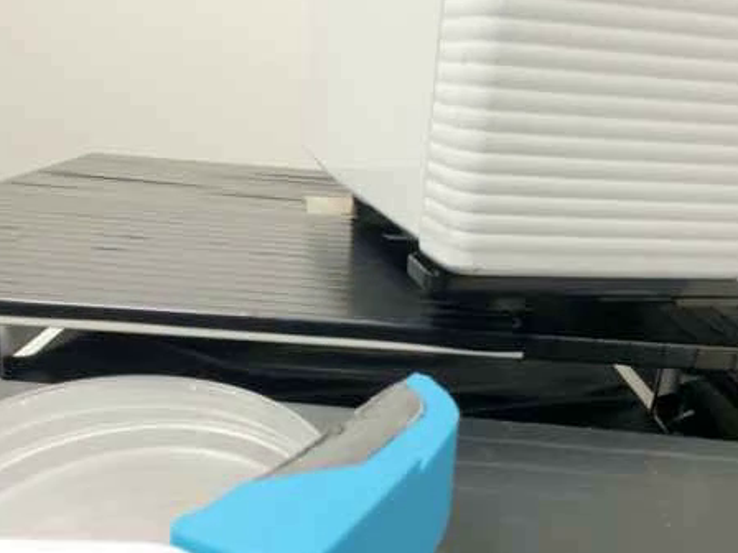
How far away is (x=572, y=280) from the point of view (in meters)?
0.311

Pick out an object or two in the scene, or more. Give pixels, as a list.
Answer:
- petri dish (109, 466)

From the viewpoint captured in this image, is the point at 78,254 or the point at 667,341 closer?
the point at 667,341

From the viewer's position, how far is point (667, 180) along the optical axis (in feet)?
0.957

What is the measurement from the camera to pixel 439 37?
30.3cm

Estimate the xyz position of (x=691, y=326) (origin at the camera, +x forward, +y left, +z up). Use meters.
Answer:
(0.388, -0.169, -0.026)

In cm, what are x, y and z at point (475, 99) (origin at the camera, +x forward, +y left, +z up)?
(27.2, -3.8, 6.4)

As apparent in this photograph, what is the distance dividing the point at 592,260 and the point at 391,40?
0.545 feet

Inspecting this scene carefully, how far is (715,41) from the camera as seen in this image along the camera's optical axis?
0.913 feet

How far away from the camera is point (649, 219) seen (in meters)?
0.295

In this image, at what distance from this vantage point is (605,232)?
0.963 feet

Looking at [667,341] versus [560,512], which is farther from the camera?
[667,341]

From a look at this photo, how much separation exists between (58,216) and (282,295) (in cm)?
26.2

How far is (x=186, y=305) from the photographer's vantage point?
0.370 meters

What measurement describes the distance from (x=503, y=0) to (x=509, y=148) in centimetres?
5.0

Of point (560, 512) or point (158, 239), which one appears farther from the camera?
point (158, 239)

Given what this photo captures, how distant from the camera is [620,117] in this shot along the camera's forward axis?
281 mm

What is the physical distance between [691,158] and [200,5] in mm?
905
